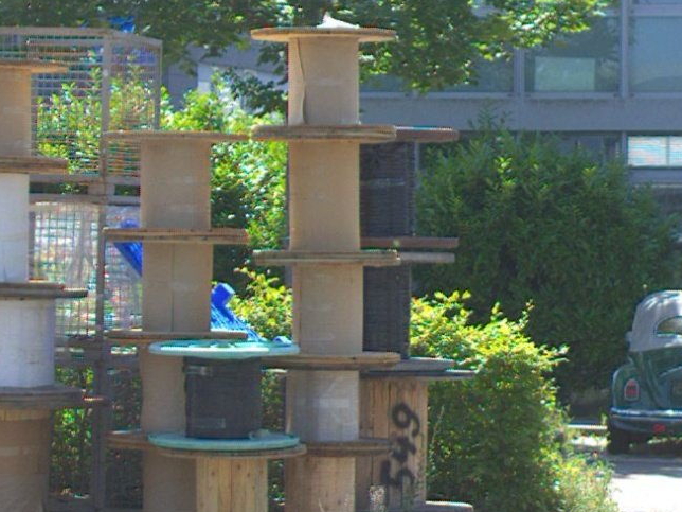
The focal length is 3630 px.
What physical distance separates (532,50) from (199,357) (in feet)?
52.5

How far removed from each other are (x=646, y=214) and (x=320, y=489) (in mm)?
18348

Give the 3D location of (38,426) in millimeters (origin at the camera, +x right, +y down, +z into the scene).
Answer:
(-1667, 930, 19962)

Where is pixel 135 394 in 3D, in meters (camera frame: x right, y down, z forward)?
(-1.18, 0.79, 20.73)

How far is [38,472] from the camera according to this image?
19996 mm

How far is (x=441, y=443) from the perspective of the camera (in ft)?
67.6

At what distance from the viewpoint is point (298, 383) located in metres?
20.5

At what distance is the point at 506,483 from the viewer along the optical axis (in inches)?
866

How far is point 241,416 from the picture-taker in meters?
19.1

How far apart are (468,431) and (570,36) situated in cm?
1360

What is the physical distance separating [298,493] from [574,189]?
18.9m

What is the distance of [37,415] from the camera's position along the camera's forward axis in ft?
65.1

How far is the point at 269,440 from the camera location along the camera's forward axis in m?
19.2

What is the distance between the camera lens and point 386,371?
1960 centimetres

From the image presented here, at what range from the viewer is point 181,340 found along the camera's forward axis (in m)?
19.7

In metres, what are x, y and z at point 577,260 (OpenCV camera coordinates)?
(2.45, 0.04, 37.58)

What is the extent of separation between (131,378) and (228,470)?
4.20 ft
